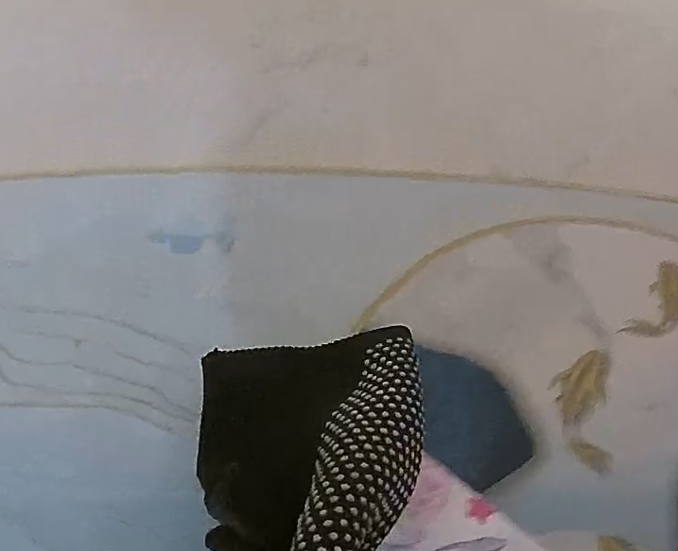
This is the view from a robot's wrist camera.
Is the camera more than 5 in away from the spot at 386,278?

yes

Please tell me the depth of the spot at 597,277 as seen from the camera. I need it in inches. Answer in a sentence.

It's roughly 10.6 in from the lens.

By how much does the camera's distance to the spot at 488,3 exceed its distance to the spot at 549,153? I need it in inches. Answer in a sentence.

Depth difference is 3.8 in.

Order the spot at 288,147 and the spot at 193,500 by distance to the camera: which is closest? Answer in a sentence.

It's the spot at 193,500.

